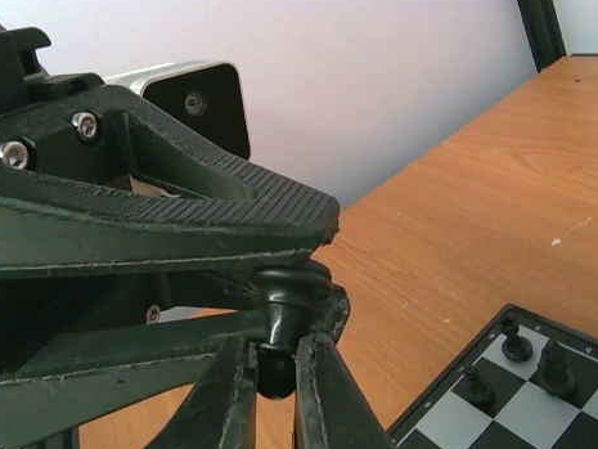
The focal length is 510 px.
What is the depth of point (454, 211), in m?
0.483
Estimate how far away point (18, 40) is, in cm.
12.8
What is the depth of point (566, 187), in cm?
43.8
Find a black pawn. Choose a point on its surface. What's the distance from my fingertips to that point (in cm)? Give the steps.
Where the fingertips would meet: pixel (281, 355), depth ≈ 9.6 cm
Black pawn: pixel (518, 350), depth ≈ 30.1 cm
Forward = object depth − fingertip depth = 30.1 − 9.6 = 20.5 cm
Right of the fingertips ≈ 14.6 cm
Down from the fingertips ≈ 6.8 cm
Total distance = √(forward² + right² + down²) = √(20.5² + 14.6² + 6.8²) = 26.1 cm
